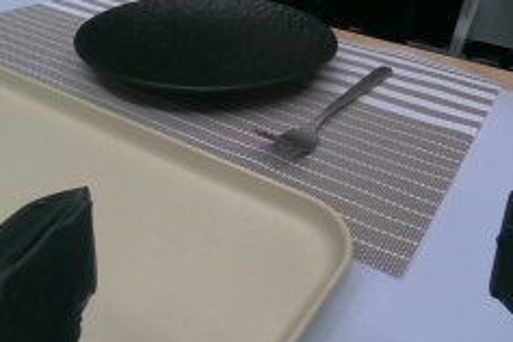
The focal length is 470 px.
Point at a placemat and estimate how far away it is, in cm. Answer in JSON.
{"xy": [382, 165], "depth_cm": 28.2}
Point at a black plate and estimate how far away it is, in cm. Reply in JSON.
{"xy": [180, 42], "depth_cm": 40.0}
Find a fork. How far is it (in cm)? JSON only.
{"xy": [299, 139], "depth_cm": 29.5}
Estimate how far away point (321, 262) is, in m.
0.213
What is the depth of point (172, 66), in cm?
36.0
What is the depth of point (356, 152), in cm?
29.2
